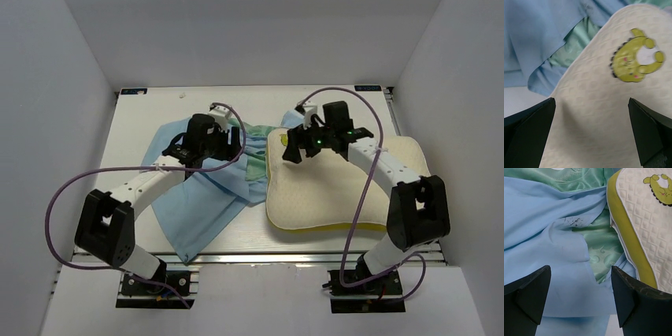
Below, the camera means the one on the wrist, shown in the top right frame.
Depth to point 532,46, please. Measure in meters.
0.289 m
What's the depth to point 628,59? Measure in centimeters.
15.1 cm
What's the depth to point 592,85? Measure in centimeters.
16.5 cm
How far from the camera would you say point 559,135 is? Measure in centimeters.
18.6 cm
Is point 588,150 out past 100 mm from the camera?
yes
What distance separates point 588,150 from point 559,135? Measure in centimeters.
4.5 cm
